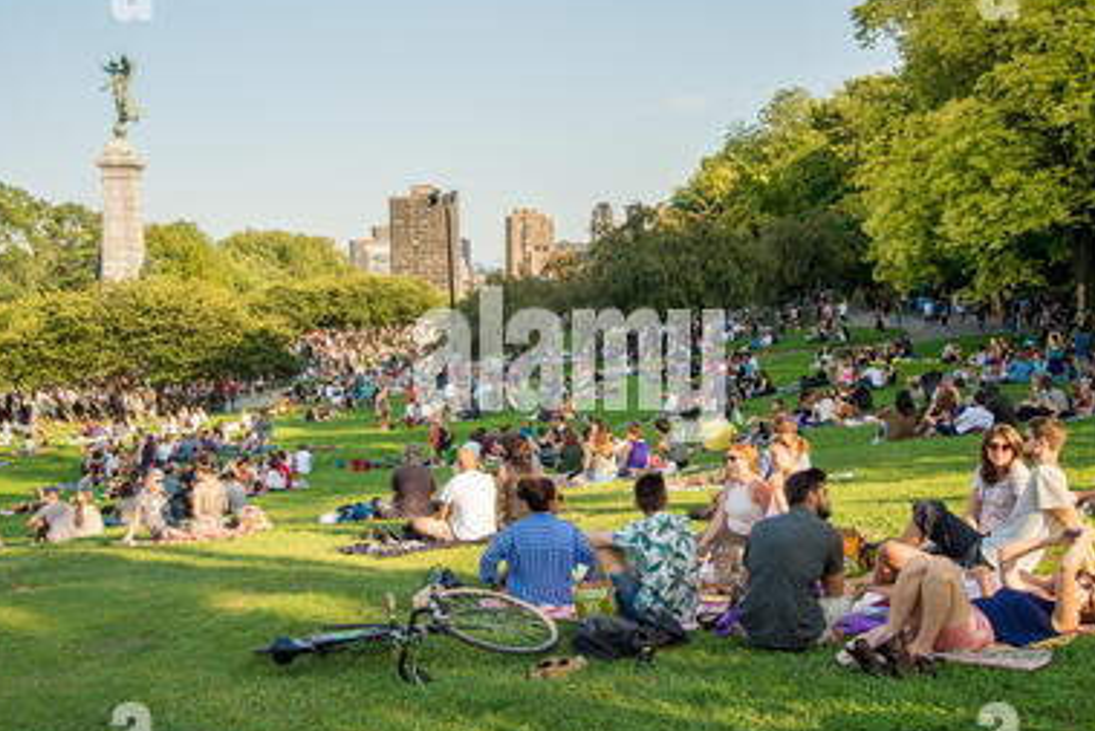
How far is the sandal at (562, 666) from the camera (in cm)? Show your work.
Edges: (529, 669), (587, 665)
Real size ≈ 37.8 cm
Apparent size = sqrt((587 - 529)^2 + (669 - 665)^2) = 58 px
Focal length ≈ 960 px
Distance = focal length * real size / apparent size = 960 * 37.8 / 58 = 625.7 cm
